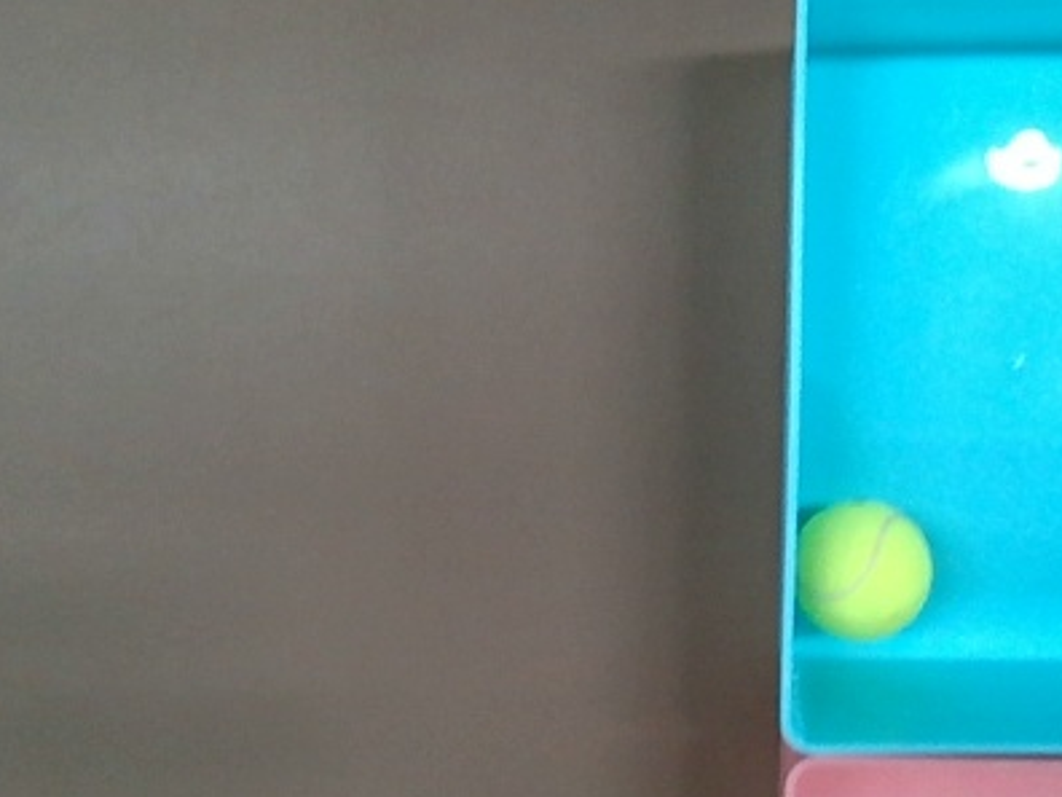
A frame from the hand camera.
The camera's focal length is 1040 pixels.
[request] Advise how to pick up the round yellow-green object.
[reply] Grip gently around its middle, avoiding the bin wall
[request] will need to grip the ball @ (867, 567), how wide is it
[reply] 6.3 cm
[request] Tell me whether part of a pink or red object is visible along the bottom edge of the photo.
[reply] Yes, part of a pinkish-red object shows at the bottom right.
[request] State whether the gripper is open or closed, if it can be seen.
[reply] No gripper is visible
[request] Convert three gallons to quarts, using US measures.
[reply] Three US gallons is equal to 12 quarts.
